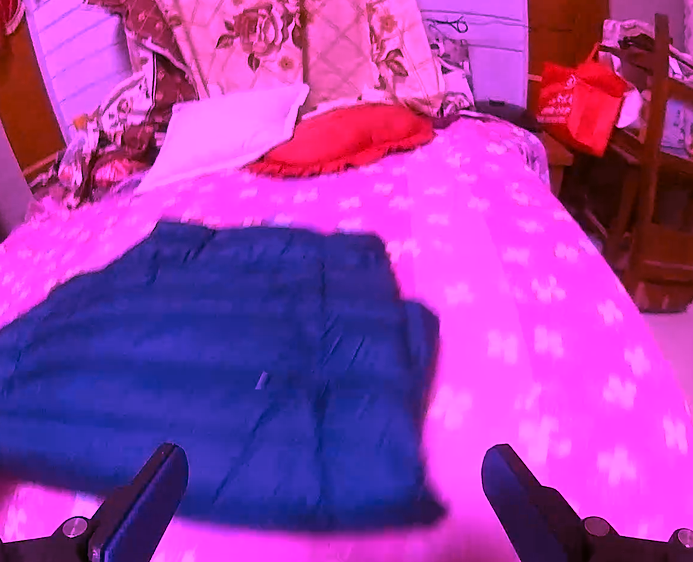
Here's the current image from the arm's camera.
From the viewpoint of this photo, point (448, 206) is 58.2 cm away.
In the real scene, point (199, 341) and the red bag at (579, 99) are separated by 114.7 cm, point to point.
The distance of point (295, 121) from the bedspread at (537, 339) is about 81.4 cm.
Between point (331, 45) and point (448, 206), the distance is 74.7 cm.
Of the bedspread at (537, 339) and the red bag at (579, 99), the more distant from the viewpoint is the red bag.
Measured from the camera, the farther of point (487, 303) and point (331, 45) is point (331, 45).
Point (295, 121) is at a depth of 91.9 cm.
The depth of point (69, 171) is 97.0 cm.
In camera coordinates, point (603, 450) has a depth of 24.8 cm.
